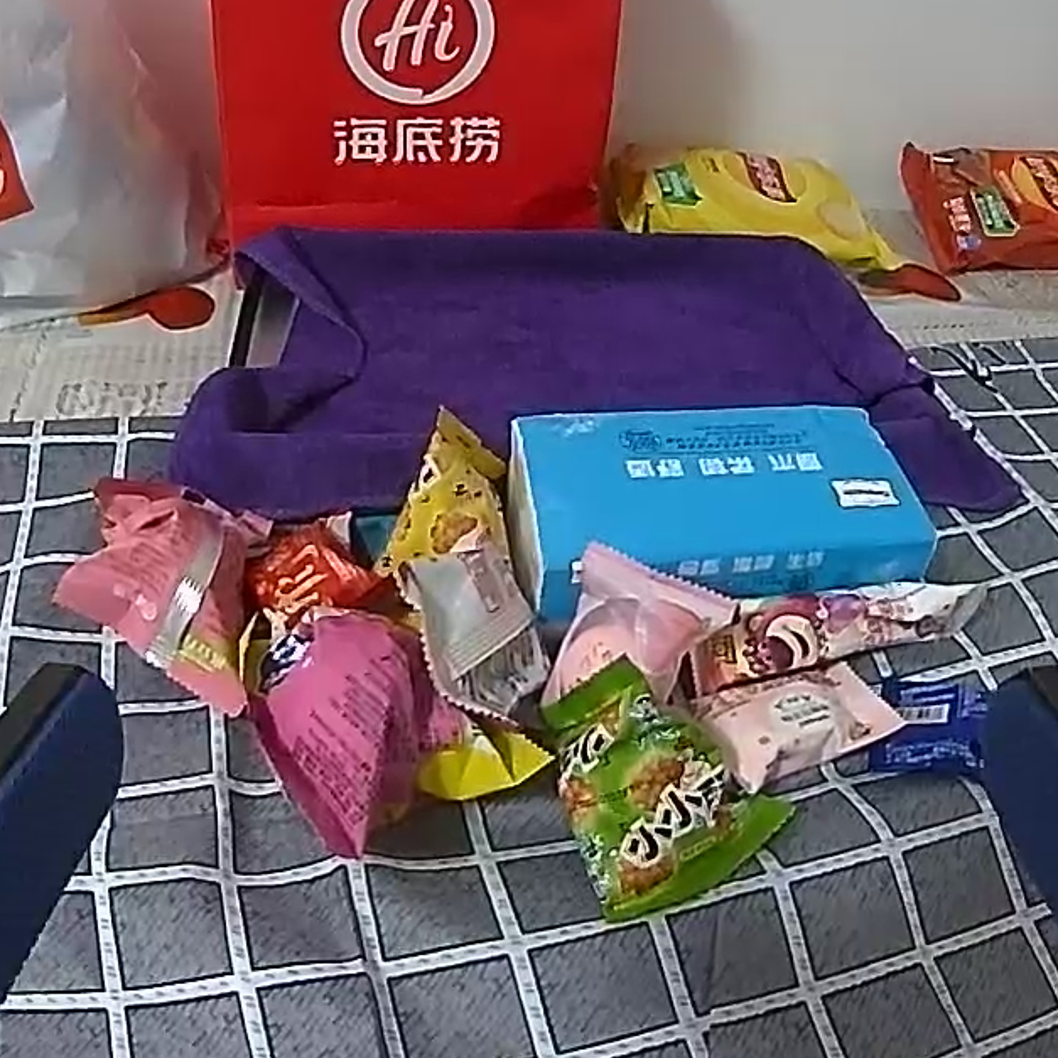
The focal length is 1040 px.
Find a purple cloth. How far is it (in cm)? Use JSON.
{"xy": [559, 329], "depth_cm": 57.9}
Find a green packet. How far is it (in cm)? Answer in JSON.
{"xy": [660, 793], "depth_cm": 30.6}
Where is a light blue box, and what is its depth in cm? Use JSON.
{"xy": [719, 498], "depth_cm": 38.3}
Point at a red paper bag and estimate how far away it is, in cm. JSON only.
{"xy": [419, 34], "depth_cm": 55.1}
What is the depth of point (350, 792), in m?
0.271
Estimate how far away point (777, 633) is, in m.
0.370
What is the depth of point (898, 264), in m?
0.675
